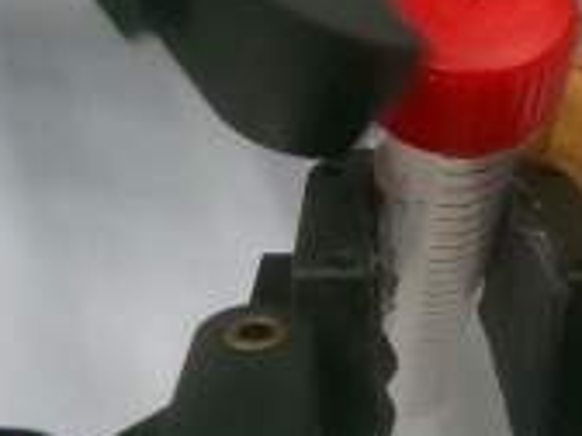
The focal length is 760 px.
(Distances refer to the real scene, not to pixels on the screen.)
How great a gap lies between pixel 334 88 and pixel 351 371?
0.030m

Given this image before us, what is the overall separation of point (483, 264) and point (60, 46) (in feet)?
0.858

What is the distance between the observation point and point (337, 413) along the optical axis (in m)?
0.079

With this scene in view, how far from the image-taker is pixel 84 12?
32.6cm

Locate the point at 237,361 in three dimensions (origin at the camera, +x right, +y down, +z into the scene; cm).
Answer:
(-0.5, 1.3, 6.8)

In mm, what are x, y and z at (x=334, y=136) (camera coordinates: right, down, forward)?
(4, -8, 71)

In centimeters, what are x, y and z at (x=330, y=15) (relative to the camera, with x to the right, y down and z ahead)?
(0.3, -1.5, 5.5)

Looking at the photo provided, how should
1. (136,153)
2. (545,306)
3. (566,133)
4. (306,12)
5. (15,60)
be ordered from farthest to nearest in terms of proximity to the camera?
(15,60) > (136,153) > (566,133) > (545,306) > (306,12)

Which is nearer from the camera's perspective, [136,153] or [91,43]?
[136,153]

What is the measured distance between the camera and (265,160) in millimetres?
273

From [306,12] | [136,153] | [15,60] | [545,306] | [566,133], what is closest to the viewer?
[306,12]

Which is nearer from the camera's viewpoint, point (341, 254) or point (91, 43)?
point (341, 254)

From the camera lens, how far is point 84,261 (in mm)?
255

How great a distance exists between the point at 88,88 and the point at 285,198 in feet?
0.316

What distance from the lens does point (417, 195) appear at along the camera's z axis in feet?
0.264

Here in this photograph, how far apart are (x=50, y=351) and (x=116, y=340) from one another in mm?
20

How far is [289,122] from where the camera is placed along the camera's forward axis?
68 millimetres

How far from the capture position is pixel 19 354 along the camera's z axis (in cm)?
23.8

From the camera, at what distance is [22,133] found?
0.946 ft

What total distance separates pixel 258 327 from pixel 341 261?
0.034ft

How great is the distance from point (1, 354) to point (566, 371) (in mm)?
202

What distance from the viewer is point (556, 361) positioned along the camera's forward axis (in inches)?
2.94

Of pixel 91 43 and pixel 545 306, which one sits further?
pixel 91 43
